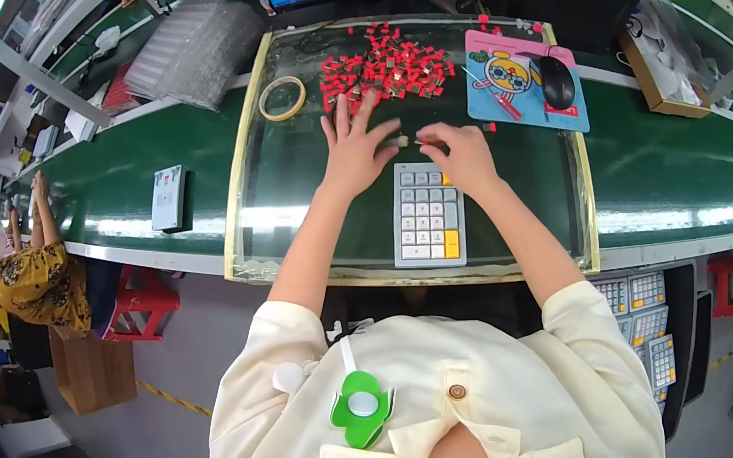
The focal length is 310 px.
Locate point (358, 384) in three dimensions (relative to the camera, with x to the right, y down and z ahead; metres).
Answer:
(-0.011, 0.134, 0.239)

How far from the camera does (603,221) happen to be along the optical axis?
464 mm

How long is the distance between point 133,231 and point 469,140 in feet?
2.665

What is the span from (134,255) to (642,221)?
1193mm

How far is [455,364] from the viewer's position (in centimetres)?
24.9

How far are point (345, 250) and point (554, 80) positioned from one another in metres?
0.728

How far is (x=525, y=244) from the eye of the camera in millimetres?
341

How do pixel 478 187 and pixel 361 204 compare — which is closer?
pixel 478 187

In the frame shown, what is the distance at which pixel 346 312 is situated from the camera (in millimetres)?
556

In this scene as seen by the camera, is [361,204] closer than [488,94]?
No

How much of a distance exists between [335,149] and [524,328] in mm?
434

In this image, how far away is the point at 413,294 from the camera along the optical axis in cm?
65.8

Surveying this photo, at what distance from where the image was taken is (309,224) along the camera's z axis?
0.373 meters

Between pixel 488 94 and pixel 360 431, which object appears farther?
pixel 488 94

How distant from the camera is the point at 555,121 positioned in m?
0.401

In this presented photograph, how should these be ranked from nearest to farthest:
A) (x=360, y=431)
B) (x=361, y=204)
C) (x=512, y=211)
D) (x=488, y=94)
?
(x=360, y=431), (x=512, y=211), (x=488, y=94), (x=361, y=204)

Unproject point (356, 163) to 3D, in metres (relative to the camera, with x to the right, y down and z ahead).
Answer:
(-0.014, -0.085, 0.390)

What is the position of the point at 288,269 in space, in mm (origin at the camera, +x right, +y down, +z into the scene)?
(-97, 50, 364)

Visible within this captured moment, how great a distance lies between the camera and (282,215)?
574 mm

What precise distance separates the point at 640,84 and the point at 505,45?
0.419m

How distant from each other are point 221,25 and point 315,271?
23.20 inches

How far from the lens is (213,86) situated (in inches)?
23.36

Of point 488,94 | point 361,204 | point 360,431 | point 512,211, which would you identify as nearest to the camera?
point 360,431
